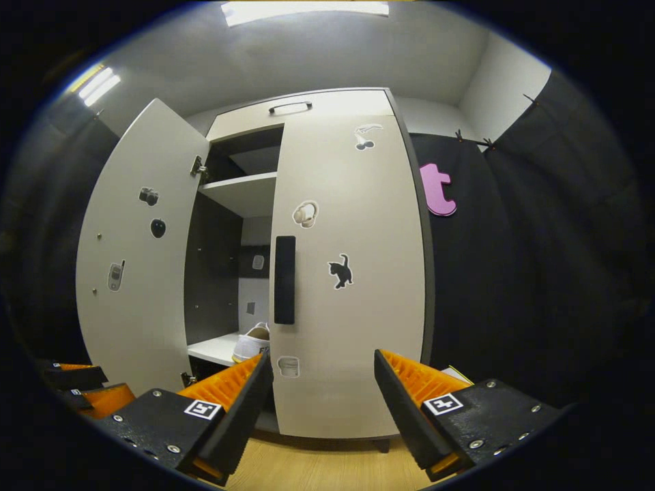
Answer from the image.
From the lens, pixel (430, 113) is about 148.7 cm away.
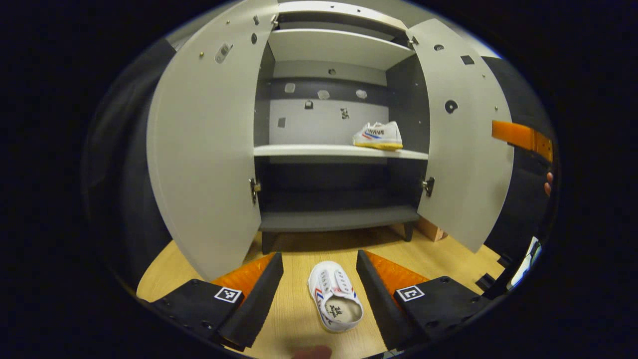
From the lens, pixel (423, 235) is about 45.4 cm away.
